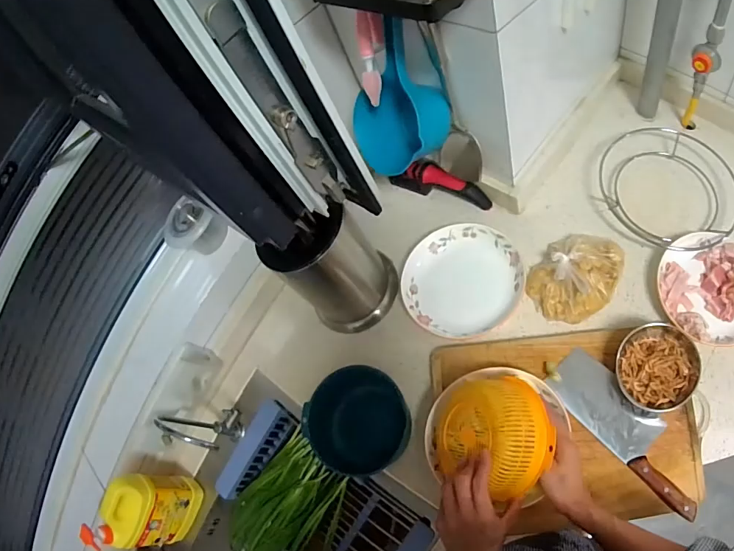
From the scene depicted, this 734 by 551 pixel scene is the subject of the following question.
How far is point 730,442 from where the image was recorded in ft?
1.563

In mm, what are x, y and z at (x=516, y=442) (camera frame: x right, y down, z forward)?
(165, 191, 473)

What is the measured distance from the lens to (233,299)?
0.807m

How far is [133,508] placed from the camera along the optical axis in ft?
1.975

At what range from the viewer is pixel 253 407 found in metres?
0.806

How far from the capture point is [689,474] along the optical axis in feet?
1.537

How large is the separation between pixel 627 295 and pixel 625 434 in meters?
0.225

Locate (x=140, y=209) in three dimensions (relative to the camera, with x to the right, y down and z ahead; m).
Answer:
(-0.411, -0.122, 0.729)

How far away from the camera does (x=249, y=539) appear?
73.8 cm

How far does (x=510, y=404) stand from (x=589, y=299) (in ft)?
0.793

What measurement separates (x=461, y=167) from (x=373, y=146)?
57.2 centimetres

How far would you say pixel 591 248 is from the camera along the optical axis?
65.3 centimetres

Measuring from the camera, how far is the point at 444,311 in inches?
28.34

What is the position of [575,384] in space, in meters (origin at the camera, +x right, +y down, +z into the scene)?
(0.299, 0.159, 0.595)

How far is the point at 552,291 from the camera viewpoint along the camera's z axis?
0.654m

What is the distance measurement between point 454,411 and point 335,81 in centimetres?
57.2

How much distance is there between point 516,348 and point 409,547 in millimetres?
360

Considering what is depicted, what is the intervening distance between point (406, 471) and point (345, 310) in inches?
10.99
